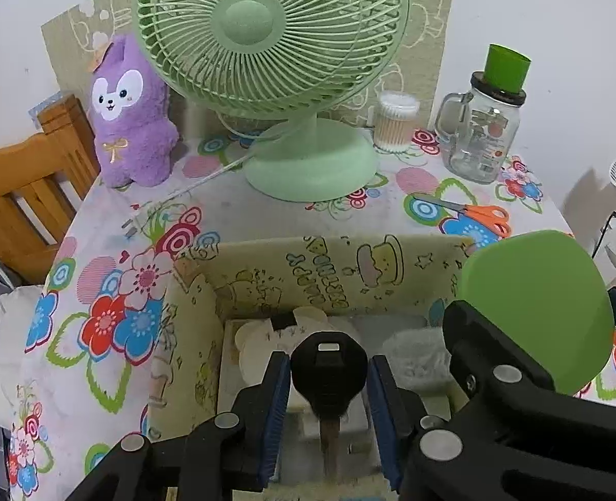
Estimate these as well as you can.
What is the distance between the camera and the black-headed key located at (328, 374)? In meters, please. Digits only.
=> 0.108
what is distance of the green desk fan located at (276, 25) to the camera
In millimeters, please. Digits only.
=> 171
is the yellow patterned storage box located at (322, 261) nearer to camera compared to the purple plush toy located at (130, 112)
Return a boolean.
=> true
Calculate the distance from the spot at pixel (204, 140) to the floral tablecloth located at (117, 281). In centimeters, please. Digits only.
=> 26.3
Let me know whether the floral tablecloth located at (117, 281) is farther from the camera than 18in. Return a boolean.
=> false
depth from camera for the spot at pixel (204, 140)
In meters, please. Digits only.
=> 0.458
